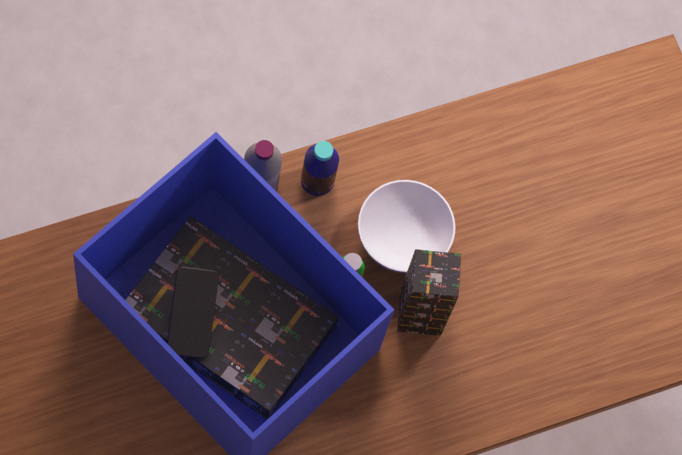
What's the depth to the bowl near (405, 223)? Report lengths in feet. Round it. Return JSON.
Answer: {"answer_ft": 11}
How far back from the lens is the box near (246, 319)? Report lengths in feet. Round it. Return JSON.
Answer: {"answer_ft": 11}
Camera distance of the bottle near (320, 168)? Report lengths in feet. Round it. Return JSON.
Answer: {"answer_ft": 11}
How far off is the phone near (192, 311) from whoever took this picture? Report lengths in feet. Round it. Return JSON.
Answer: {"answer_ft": 11}
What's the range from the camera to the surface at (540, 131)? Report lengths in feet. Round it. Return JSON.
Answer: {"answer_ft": 12}
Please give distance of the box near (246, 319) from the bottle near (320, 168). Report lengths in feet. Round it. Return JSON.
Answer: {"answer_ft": 1}
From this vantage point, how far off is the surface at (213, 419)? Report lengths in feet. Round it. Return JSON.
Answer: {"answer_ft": 10}
